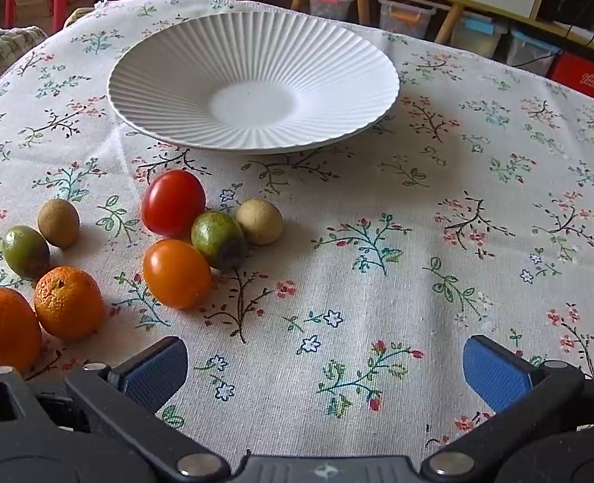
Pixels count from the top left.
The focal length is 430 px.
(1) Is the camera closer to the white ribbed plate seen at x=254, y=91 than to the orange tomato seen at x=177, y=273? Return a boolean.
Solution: false
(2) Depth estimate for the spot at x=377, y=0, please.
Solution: about 1.092 m
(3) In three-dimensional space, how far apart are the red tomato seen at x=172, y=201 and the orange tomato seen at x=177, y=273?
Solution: about 0.044 m
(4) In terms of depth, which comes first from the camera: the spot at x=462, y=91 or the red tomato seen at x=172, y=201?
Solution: the red tomato seen at x=172, y=201
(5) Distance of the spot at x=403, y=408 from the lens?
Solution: about 0.176 m
